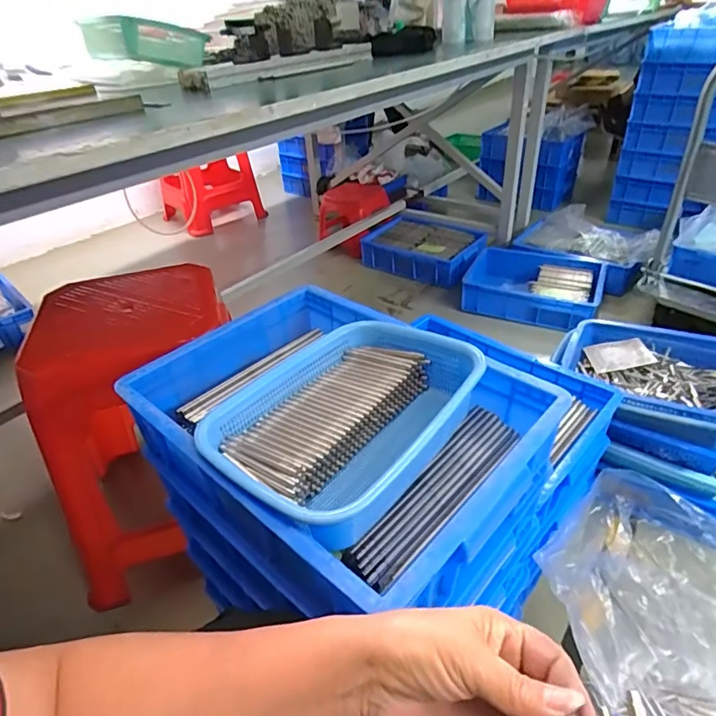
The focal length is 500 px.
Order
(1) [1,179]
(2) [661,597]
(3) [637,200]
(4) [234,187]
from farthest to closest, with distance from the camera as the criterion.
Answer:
(4) [234,187]
(3) [637,200]
(2) [661,597]
(1) [1,179]

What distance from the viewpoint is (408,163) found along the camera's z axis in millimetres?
2397

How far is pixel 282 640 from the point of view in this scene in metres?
0.299

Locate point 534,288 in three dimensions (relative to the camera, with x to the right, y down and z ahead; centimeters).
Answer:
(57.4, -22.7, 161.8)

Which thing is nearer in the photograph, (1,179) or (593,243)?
(1,179)

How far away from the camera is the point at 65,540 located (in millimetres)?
1013

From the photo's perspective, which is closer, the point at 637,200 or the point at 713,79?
the point at 713,79

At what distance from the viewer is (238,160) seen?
2.154 meters

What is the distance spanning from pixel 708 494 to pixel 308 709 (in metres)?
0.882

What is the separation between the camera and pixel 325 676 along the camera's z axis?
27.8 cm

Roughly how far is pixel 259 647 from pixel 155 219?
2491mm

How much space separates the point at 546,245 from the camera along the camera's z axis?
174.0cm

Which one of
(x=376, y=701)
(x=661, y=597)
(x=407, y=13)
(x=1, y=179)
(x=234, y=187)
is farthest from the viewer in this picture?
(x=234, y=187)

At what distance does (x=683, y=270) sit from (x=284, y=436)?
4.374ft

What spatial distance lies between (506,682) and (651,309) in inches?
60.66

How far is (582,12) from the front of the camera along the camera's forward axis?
1.555 m

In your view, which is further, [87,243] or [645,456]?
[87,243]

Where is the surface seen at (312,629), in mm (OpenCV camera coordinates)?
(-28, 165, 302)

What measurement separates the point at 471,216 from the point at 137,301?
175.4 cm

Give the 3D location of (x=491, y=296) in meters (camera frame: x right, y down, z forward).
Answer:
(0.417, -0.192, 1.558)

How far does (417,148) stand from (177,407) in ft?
8.120

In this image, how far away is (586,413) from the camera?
0.809 metres

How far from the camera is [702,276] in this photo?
1.332m
